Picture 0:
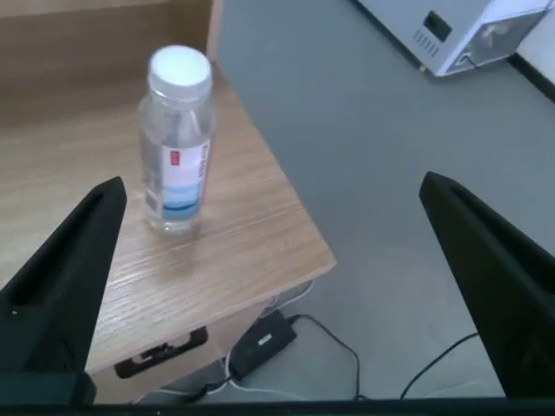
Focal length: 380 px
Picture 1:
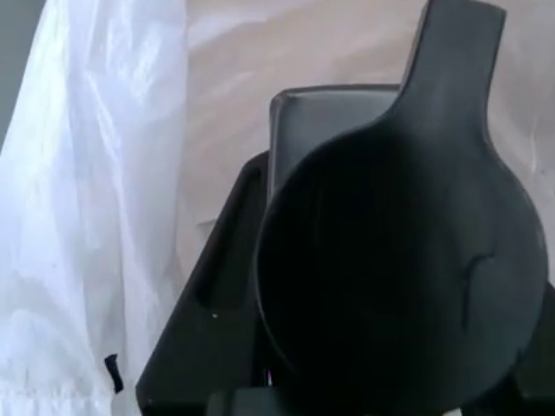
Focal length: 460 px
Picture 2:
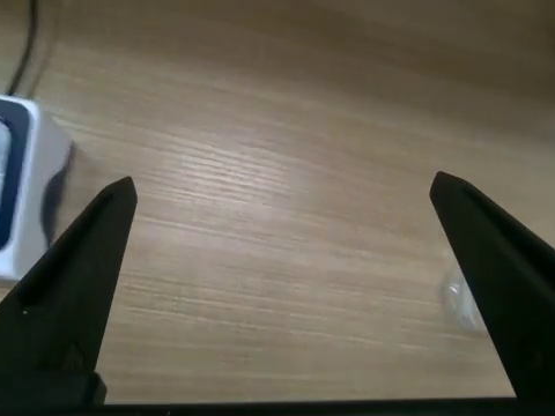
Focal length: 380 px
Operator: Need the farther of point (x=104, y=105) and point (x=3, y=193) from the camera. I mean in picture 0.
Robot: point (x=104, y=105)
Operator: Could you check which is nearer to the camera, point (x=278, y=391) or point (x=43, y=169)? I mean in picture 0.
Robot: point (x=43, y=169)
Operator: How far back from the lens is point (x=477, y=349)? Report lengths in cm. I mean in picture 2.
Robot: 33.9 centimeters
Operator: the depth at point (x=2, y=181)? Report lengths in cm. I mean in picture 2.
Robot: 20.8 centimeters
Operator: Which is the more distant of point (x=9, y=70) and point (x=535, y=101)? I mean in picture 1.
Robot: point (x=9, y=70)
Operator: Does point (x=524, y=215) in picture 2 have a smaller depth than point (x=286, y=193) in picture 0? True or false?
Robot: true
